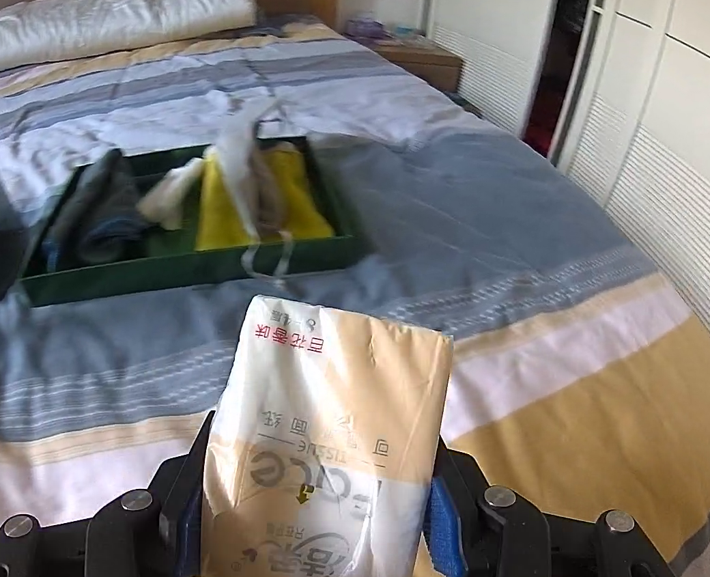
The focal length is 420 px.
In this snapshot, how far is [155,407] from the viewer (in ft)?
0.90

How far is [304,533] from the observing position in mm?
75

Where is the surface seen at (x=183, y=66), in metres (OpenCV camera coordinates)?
(-0.411, -0.563, 0.889)

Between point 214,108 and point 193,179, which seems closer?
point 193,179

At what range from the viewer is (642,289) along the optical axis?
45.6 centimetres

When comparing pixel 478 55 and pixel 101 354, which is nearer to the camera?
pixel 101 354

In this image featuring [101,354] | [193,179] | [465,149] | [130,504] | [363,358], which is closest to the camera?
[130,504]

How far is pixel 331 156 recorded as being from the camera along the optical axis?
0.55 m

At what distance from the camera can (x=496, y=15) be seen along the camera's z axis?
49.54 inches

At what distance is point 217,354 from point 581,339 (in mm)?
343

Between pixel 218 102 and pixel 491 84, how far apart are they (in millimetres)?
1151

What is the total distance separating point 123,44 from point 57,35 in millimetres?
231

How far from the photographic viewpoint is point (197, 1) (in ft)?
3.24

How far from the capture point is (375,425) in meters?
0.08

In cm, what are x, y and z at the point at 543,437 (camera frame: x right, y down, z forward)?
(15.3, 11.6, 30.0)

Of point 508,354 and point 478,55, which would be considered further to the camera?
point 478,55

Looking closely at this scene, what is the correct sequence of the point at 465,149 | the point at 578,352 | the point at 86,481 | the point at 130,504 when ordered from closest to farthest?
the point at 130,504, the point at 86,481, the point at 578,352, the point at 465,149

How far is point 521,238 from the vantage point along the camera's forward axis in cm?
47.4

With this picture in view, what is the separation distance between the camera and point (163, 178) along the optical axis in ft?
1.61

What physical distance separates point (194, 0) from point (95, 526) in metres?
1.37

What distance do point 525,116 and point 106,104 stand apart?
130.7cm

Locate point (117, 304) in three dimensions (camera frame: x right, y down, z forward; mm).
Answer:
(-212, 13, 337)

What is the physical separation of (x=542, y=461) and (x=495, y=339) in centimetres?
12.0
